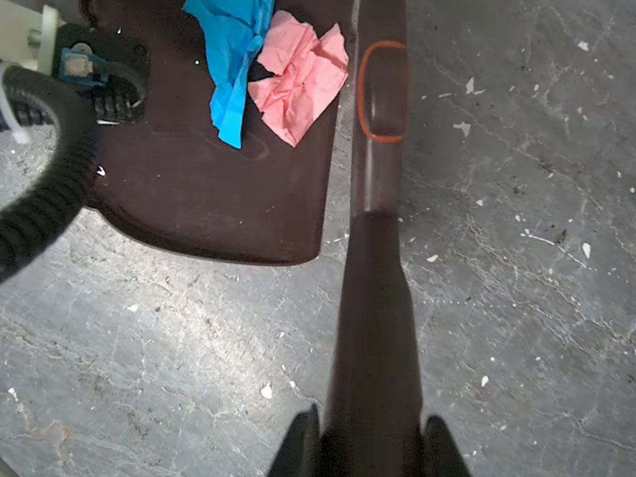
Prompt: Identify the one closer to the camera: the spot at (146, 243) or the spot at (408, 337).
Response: The spot at (408, 337).

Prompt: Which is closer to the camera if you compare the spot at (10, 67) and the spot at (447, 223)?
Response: The spot at (10, 67).

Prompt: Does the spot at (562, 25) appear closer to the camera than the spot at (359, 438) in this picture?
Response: Nope.

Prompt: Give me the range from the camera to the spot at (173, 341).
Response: Approx. 31.8 centimetres.

